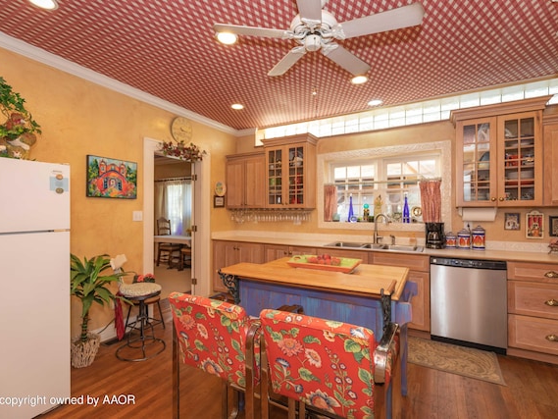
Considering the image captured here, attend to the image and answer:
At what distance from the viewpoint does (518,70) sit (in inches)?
111

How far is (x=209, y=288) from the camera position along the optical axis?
4367 mm

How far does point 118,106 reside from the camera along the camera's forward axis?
3075mm

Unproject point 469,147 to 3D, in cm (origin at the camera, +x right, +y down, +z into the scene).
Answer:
(205, -67, 316)

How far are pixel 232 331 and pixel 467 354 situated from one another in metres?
2.54

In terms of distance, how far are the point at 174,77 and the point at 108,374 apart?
9.12 feet

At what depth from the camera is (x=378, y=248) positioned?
3.56 meters

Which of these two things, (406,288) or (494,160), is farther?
(494,160)

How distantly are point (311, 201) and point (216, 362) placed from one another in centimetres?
307

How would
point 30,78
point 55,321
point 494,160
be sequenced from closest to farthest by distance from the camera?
point 55,321
point 30,78
point 494,160

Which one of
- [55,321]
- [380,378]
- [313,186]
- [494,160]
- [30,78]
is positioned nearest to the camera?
[380,378]

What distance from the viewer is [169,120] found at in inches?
145

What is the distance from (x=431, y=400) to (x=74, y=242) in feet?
10.6

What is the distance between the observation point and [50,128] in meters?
2.52

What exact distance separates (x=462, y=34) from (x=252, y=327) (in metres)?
2.59

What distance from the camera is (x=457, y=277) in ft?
9.44

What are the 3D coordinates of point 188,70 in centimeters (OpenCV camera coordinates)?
(-87, -134, 277)

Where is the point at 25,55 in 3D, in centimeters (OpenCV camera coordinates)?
(-210, -128, 236)

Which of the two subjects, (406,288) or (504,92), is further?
(504,92)

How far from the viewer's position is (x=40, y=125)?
2.45 metres

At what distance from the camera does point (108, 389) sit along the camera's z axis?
216 centimetres

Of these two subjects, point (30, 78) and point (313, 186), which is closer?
point (30, 78)

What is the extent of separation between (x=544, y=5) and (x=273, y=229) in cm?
375
